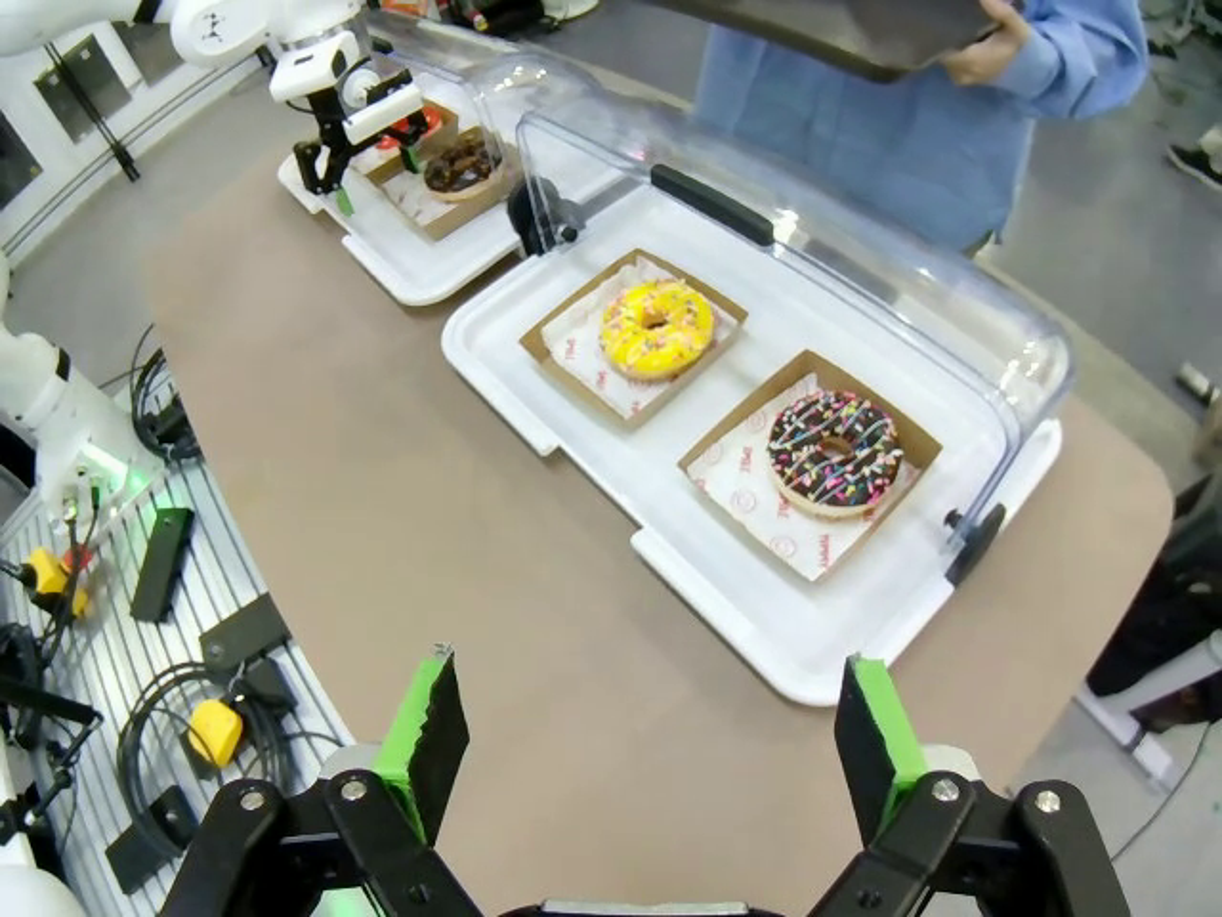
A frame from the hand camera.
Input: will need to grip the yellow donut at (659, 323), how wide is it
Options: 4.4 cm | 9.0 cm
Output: 9.0 cm
